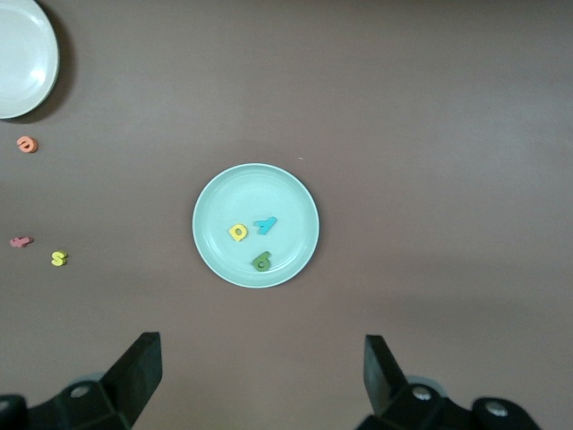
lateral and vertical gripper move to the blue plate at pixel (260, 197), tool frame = 3 centimetres left, then 4 centimetres up
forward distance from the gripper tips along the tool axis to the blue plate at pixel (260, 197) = 40 centimetres
